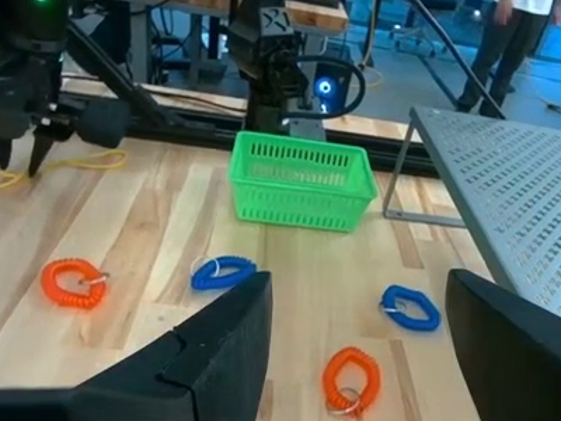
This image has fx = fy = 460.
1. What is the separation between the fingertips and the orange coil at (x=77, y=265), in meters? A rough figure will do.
0.35 meters
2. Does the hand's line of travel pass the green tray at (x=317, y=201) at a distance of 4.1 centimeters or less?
No
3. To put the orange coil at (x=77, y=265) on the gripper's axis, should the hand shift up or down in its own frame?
Down
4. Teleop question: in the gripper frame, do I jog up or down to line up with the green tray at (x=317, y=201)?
Down
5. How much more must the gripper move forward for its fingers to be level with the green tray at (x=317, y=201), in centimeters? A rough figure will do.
35 centimeters
